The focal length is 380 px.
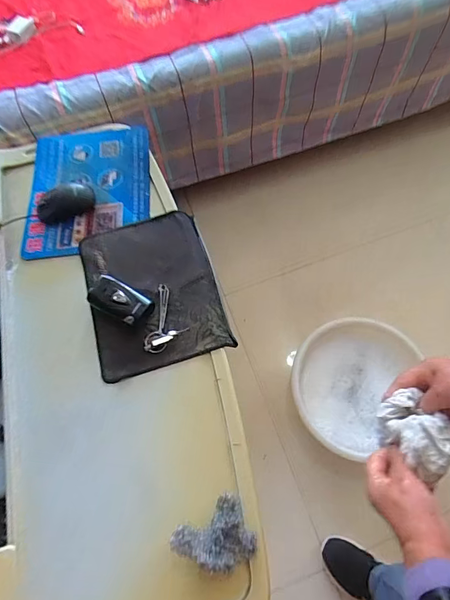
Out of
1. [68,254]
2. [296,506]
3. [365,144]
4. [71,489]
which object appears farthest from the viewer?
[365,144]

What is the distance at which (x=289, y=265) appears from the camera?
1.30 meters

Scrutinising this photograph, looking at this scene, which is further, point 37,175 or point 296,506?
point 296,506

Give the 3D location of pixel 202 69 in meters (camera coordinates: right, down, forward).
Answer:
(-0.059, -0.628, 0.988)

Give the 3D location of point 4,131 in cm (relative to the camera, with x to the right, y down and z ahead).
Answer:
(-53.7, -41.6, 92.7)

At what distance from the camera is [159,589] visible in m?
0.49

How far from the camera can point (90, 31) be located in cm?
103.6

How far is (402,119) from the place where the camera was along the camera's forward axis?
4.347 feet

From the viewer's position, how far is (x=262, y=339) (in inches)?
48.46

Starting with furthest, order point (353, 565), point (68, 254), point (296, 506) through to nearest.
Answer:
point (296, 506) > point (353, 565) > point (68, 254)

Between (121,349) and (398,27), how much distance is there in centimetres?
111.2

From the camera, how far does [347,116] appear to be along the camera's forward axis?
4.080 ft

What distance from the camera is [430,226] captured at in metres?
1.31

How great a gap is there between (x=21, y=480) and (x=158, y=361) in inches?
8.53

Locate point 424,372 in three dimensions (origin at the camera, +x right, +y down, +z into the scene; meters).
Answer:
(0.254, 0.090, 0.472)

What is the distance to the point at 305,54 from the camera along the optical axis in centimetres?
99.7

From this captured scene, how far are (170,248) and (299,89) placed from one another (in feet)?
2.63

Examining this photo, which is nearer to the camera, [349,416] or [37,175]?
[37,175]

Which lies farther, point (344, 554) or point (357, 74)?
point (357, 74)

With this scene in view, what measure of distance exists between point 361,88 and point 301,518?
128.8 cm

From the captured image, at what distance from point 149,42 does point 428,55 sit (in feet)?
2.80

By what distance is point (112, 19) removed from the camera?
1052 mm

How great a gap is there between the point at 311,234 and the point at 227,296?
375 mm
